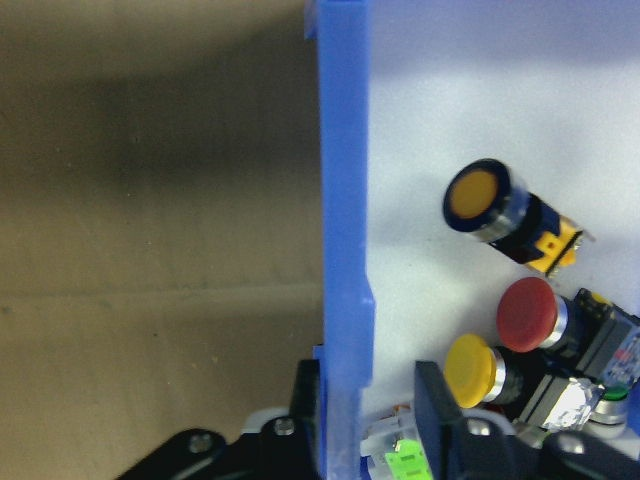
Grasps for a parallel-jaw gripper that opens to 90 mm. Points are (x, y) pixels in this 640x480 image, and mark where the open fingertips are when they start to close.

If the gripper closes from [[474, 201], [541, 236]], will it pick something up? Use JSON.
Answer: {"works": false, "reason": "too_narrow"}

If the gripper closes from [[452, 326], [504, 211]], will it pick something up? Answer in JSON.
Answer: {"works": false, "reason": "finger_hits_object"}

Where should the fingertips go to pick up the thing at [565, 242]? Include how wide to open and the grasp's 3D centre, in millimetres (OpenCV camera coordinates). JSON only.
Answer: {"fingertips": [[476, 262], [538, 170]], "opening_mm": 55, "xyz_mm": [93, -11, 236]}

